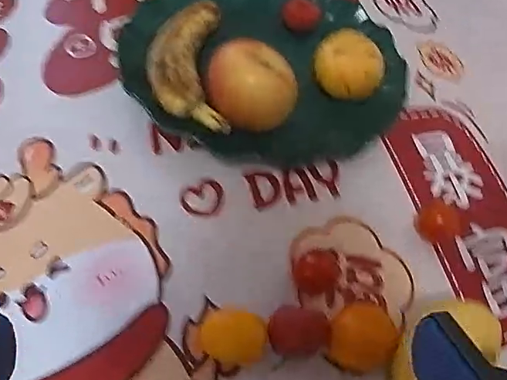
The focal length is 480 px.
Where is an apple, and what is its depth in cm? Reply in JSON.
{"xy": [251, 83], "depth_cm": 30.1}
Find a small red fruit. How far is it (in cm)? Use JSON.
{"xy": [300, 12], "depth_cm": 39.7}
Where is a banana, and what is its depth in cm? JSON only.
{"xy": [175, 56], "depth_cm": 33.7}
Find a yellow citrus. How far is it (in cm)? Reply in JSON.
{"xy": [349, 63], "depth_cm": 33.3}
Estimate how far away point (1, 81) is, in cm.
37.3
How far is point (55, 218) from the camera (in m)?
0.30
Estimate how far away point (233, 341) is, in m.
0.24
